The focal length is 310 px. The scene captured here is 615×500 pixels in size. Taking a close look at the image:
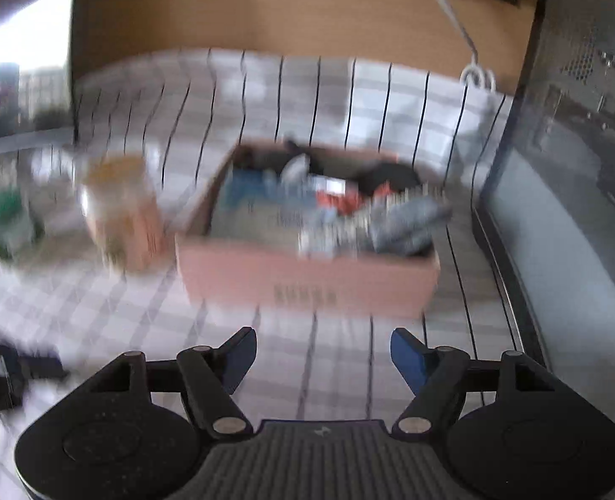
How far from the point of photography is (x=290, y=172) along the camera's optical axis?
31.4 centimetres

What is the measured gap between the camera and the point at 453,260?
32.6 cm

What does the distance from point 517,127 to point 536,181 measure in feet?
0.26

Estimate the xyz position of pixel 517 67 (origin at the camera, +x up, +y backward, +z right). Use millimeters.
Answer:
(246, -294, 274)

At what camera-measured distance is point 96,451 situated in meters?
0.04

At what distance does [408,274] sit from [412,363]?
5.16 inches

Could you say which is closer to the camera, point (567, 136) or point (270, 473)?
point (270, 473)

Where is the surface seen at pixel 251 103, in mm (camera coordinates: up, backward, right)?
(192, -376, -74)

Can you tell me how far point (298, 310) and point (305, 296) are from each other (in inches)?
0.80

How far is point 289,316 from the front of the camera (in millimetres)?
260

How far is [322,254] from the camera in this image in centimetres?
21.9

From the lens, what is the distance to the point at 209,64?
336 millimetres

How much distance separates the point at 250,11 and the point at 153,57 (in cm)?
14.2

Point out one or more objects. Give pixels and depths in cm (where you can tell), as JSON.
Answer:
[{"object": "white cable", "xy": [469, 46]}, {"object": "dark computer case", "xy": [578, 164], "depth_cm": 18.5}]

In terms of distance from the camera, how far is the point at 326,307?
0.833ft

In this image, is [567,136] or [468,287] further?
[468,287]

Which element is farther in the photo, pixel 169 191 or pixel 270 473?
pixel 169 191

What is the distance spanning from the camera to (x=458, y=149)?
0.35 meters
